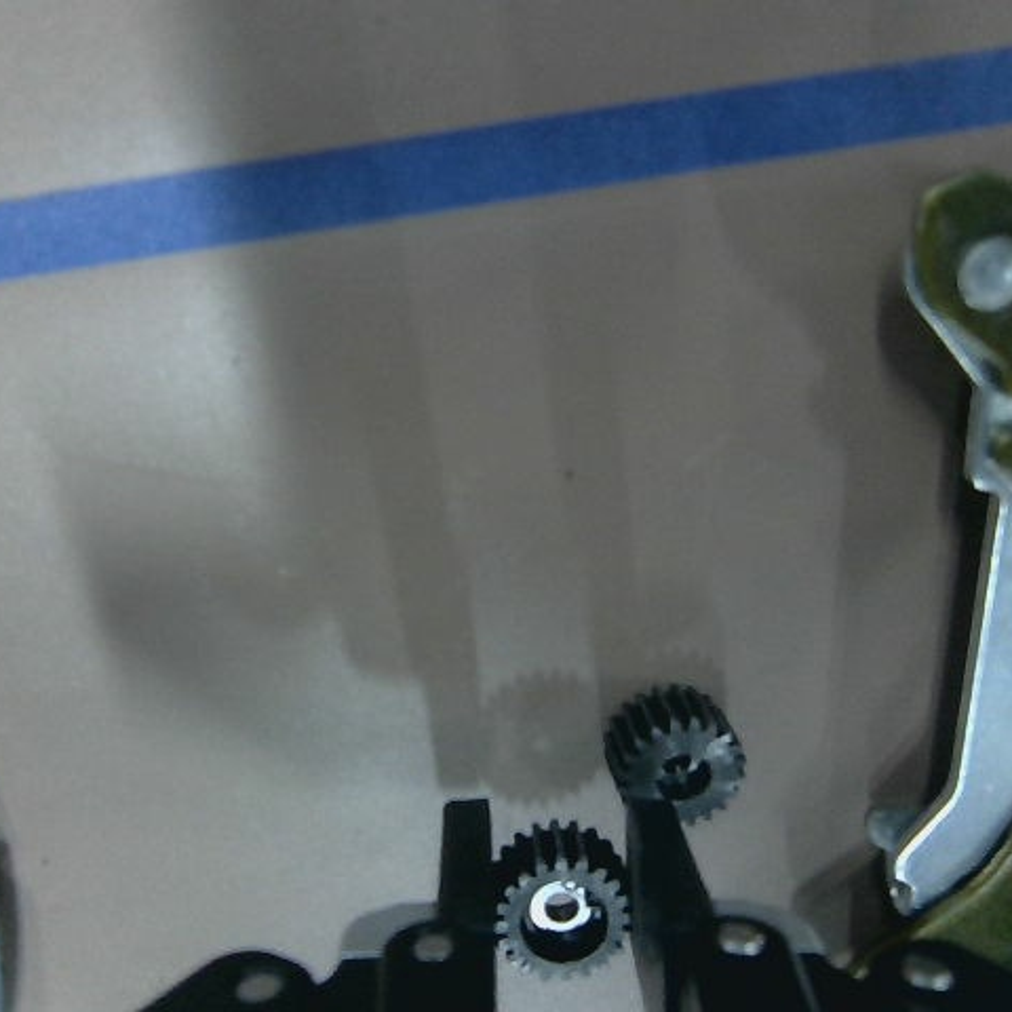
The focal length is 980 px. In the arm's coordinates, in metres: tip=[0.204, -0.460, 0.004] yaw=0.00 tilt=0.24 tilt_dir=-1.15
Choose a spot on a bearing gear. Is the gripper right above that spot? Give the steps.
Bearing gear: pixel (561, 920)
Where the gripper would land: (558, 860)
Offset right in the picture ≈ -0.002 m
Offset up in the picture ≈ -0.002 m
Picture right, in the arm's axes = (cos(yaw), sin(yaw)) = (cos(0.00), sin(0.00)) = (1.000, 0.000)
Picture up, in the arm's axes = (-sin(yaw), cos(yaw)) = (0.000, 1.000)
Move = offset right × picture right + offset up × picture up = -0.002 × (1.000, 0.000) + (-0.002) × (0.000, 1.000) = (-0.002, -0.002) m
New position = tip + move = (0.204, -0.460) + (-0.002, -0.002) = (0.202, -0.462) m
Length of the move = √((-0.002)² + (-0.002)²) = 0.003 m
Lined up (within 0.02 m)? 0.003 < 0.02, so yes
